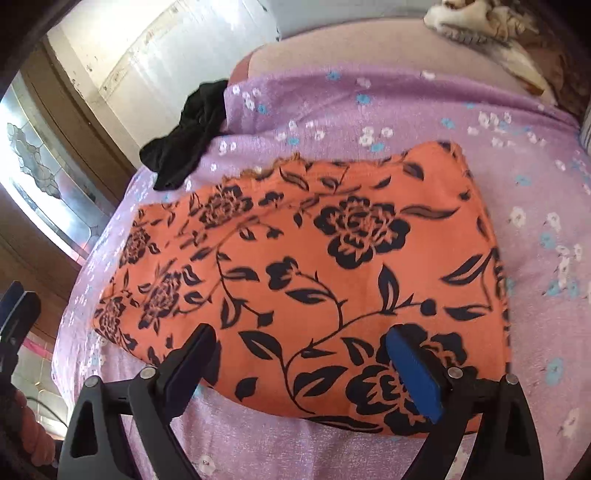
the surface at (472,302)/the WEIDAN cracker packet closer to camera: WEIDAN cracker packet not found
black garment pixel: (185,137)
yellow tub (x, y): not found
